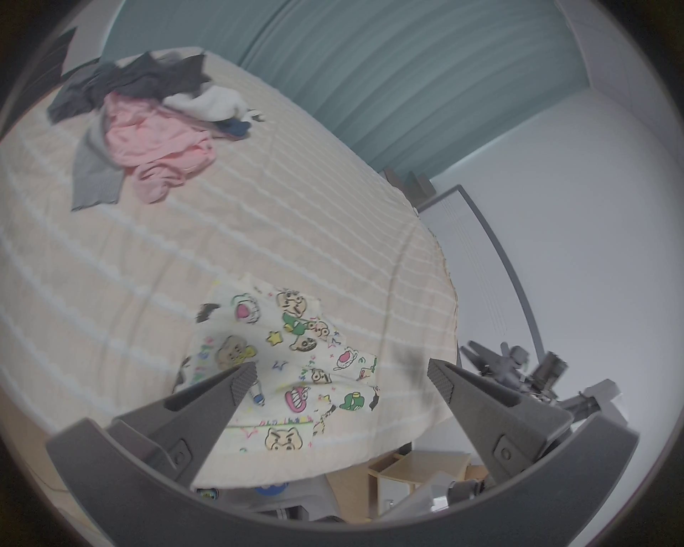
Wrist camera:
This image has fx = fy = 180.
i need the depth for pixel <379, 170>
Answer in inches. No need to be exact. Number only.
61

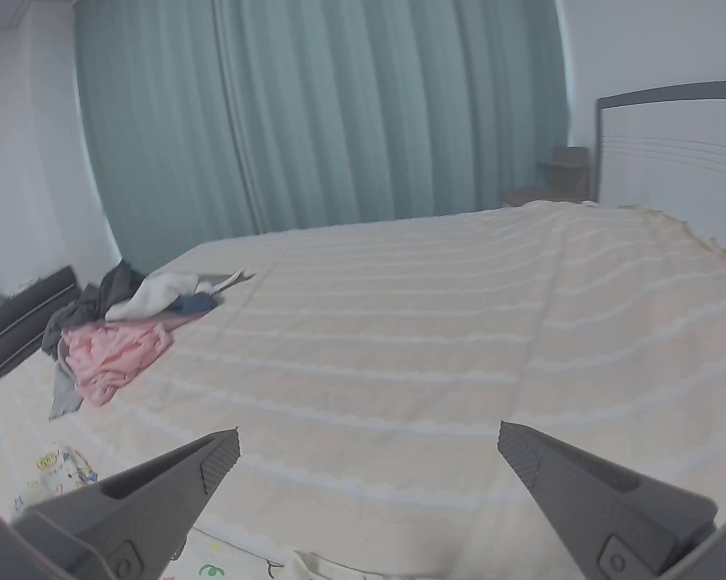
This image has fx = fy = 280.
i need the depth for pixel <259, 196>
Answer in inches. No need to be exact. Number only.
60

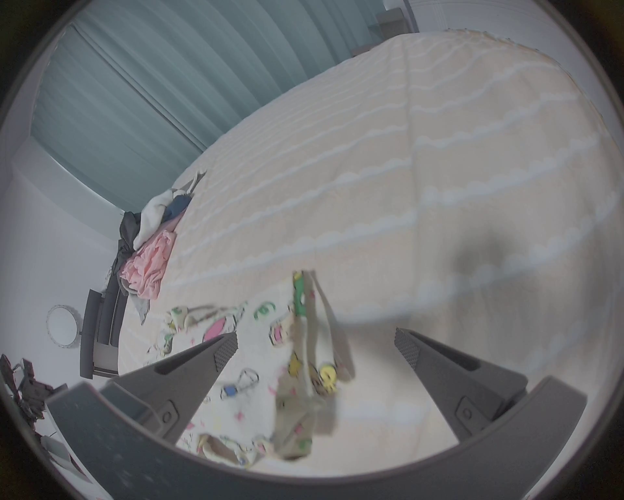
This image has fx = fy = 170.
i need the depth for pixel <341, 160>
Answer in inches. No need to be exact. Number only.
8

